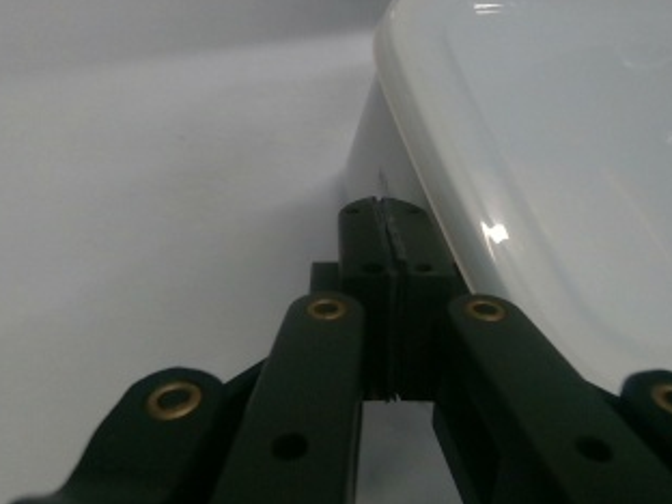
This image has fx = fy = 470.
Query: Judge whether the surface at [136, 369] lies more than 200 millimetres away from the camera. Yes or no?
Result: no
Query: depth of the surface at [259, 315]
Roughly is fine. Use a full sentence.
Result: The z-distance from the camera to the surface at [259, 315] is 132 millimetres.
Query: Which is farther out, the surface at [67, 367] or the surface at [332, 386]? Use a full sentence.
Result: For the surface at [67, 367] versus the surface at [332, 386], the deeper object is the surface at [67, 367].
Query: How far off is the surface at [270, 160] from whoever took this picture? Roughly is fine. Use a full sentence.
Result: Relative to the camera, the surface at [270, 160] sits at a depth of 158 millimetres.
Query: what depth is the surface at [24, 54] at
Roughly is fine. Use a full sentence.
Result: In camera coordinates, the surface at [24, 54] has a depth of 160 millimetres.
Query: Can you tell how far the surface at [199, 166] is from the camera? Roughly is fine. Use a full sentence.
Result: The surface at [199, 166] appears at a camera distance of 152 millimetres.
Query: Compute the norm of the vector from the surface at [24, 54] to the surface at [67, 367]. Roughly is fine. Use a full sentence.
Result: The actual distance between the surface at [24, 54] and the surface at [67, 367] is close to 111 millimetres.
